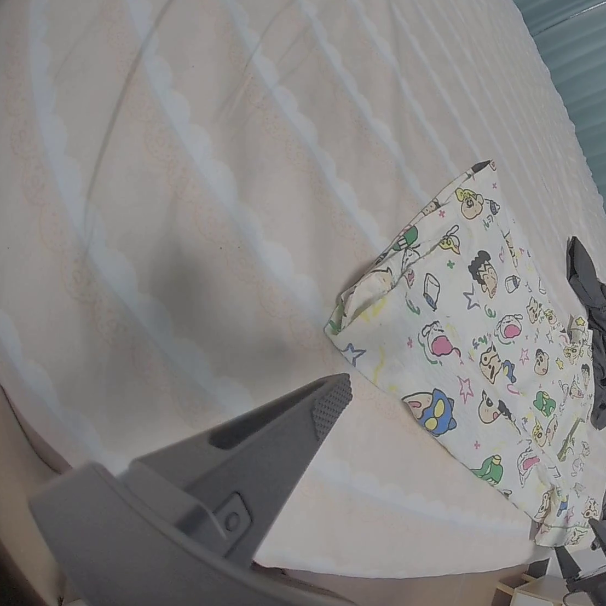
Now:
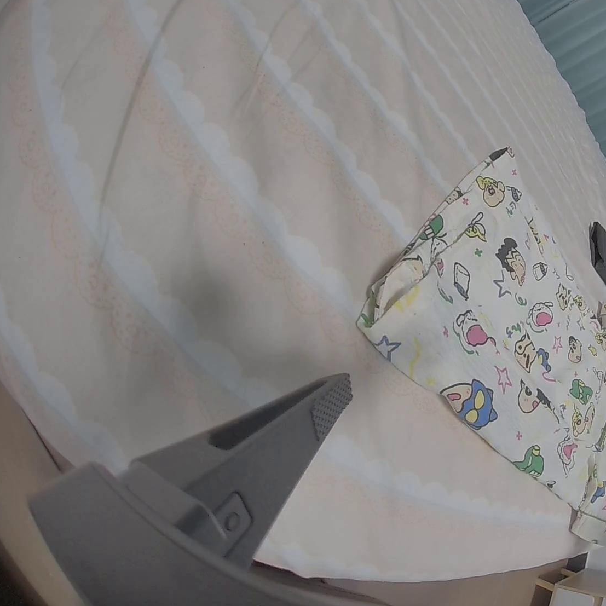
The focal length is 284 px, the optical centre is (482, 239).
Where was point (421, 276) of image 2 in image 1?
[389, 287]
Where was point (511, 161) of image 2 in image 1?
[492, 174]
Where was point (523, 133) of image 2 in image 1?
[509, 145]
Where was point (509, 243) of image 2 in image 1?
[482, 256]
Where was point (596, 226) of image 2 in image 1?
[574, 241]
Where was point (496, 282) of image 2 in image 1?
[466, 294]
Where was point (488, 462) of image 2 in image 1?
[446, 468]
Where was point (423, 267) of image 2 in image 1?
[392, 279]
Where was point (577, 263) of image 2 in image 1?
[551, 276]
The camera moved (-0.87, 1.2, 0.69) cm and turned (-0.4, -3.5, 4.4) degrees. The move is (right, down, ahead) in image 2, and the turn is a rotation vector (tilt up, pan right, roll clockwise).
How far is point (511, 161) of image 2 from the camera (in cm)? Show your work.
Same point in image 1: (492, 174)
Lens distortion: small
Without the rotation = (492, 174) rotated by (0.4, 3.5, -4.4) degrees = (504, 170)
Parallax in y = 170 - 161 = 9 px, too small to triangulate
Depth ≈ 37.9 cm
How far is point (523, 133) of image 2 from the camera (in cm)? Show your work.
Same point in image 1: (509, 145)
Lens distortion: small
Without the rotation = (509, 145) rotated by (0.4, 3.5, -4.4) degrees = (519, 140)
Parallax in y = 140 - 133 = 7 px, too small to triangulate
Depth ≈ 50.0 cm
